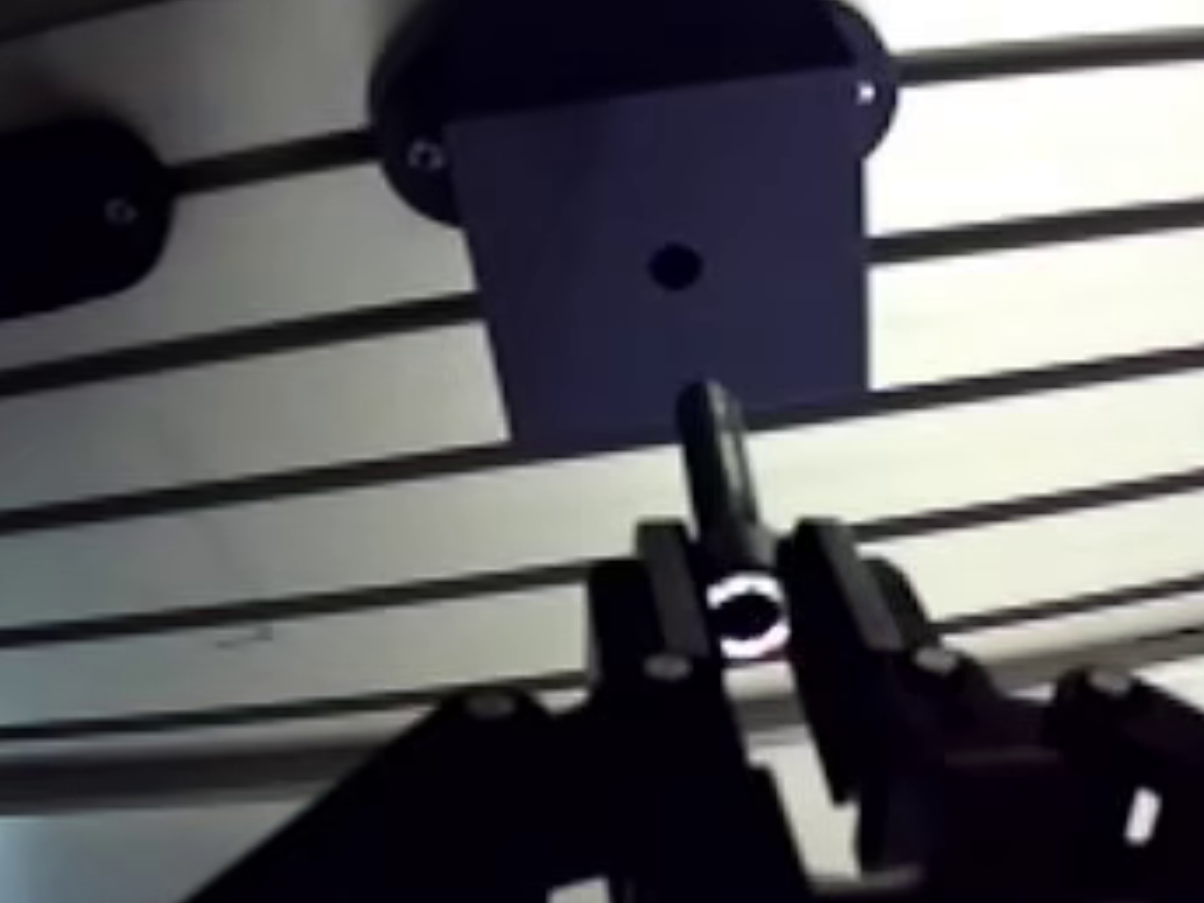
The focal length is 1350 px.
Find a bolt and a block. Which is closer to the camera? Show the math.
Bolt: at (715, 460), depth ≈ 19.2 cm
Block: at (607, 148), depth ≈ 23.2 cm
Comparison: 19.2 < 23.2
Closer: bolt
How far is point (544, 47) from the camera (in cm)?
24.5
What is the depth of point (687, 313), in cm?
25.4
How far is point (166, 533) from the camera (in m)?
0.390
